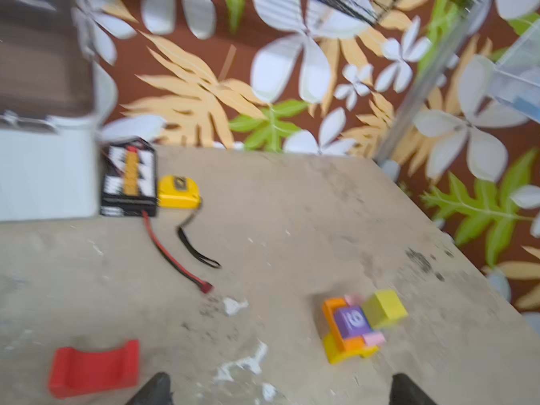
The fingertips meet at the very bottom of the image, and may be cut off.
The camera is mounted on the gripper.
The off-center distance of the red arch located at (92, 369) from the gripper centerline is 15.9 centimetres left.
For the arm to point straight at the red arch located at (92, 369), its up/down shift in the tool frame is 11.2 centimetres down.
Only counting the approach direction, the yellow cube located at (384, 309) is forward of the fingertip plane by 16.1 centimetres.
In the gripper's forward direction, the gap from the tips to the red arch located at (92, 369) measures 10.1 centimetres.
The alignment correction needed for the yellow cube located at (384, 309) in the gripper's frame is 11.4 centimetres right and 10.4 centimetres down.
